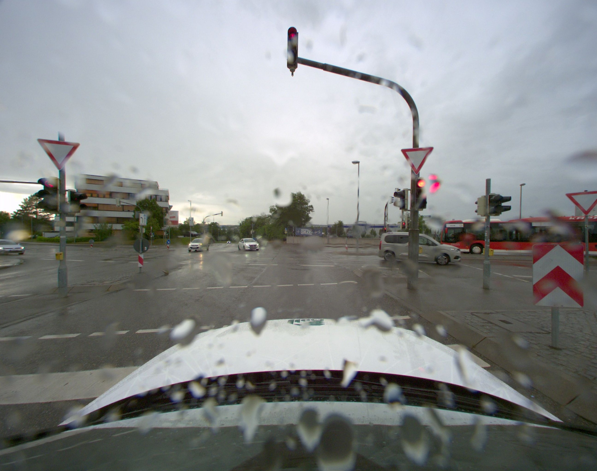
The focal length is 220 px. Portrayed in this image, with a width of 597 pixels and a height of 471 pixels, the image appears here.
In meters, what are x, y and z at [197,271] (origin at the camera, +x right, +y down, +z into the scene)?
(-4.71, 1.65, 10.04)

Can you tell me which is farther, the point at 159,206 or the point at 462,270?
the point at 159,206

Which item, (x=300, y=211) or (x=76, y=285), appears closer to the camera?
(x=76, y=285)

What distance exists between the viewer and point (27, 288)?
7.17 metres

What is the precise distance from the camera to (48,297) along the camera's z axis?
5825 mm

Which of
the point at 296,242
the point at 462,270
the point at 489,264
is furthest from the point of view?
the point at 296,242

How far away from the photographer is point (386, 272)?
828 centimetres

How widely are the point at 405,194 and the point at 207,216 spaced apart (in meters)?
41.8

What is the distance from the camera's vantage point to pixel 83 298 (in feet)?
18.3

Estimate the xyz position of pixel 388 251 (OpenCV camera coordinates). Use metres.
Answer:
(5.23, 1.04, 13.64)

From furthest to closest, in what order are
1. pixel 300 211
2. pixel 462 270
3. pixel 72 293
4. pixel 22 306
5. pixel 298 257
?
pixel 300 211, pixel 298 257, pixel 462 270, pixel 72 293, pixel 22 306

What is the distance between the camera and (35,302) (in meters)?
5.34

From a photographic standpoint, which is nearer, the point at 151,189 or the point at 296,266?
the point at 296,266

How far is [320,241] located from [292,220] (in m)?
9.75

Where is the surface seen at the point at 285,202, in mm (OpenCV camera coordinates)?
(-3920, -7053, 50152)

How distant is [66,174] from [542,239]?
27955 mm

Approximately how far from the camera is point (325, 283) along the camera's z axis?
7110mm

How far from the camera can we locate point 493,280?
2957mm

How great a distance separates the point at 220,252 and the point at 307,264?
48.7 ft

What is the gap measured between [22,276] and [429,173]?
16.2 metres

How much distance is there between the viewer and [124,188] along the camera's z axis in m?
57.4

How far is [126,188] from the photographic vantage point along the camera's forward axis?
189 feet

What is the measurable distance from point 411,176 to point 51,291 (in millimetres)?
10861
